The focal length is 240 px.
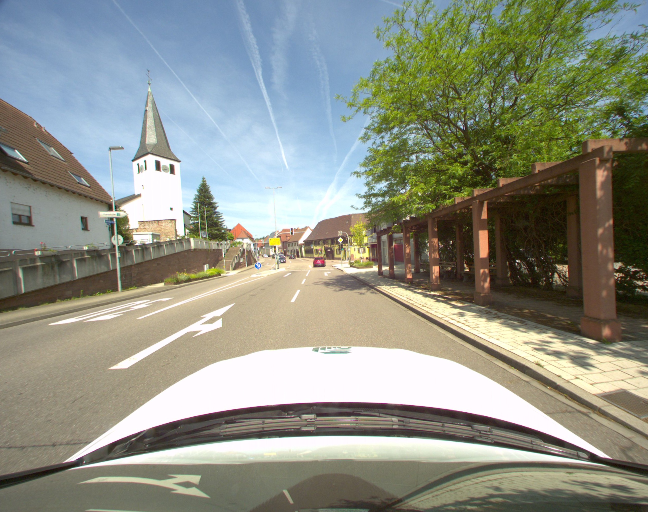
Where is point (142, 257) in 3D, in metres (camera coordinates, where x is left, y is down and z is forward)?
(13.37, 0.22, 17.38)

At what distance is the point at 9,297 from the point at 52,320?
343 cm

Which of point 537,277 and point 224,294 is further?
point 224,294

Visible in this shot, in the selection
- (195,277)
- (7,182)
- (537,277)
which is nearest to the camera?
(537,277)

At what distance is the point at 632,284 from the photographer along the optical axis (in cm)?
545

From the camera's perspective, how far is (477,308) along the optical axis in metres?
6.02

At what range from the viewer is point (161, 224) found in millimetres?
37658

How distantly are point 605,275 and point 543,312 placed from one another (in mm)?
3339

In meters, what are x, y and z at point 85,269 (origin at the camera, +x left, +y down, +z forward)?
(12.05, 0.72, 12.03)

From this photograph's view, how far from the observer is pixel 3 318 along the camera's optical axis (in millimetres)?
7249

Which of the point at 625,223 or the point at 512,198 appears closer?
the point at 625,223

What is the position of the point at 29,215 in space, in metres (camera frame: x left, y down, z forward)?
(17.44, -2.25, 14.13)

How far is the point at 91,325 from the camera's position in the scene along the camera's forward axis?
19.7 ft

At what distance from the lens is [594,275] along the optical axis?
6.26 metres

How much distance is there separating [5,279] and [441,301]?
14.5 m

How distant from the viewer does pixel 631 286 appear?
5.25 meters

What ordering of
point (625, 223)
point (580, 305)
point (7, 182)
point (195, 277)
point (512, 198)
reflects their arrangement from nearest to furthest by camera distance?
point (625, 223), point (580, 305), point (512, 198), point (7, 182), point (195, 277)

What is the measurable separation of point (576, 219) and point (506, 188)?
2.51 m

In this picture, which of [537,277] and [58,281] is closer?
[537,277]

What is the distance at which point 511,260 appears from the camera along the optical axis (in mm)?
9081

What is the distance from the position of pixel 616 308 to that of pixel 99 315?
13.3 metres

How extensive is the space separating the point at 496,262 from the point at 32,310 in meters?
17.2

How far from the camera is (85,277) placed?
11976mm
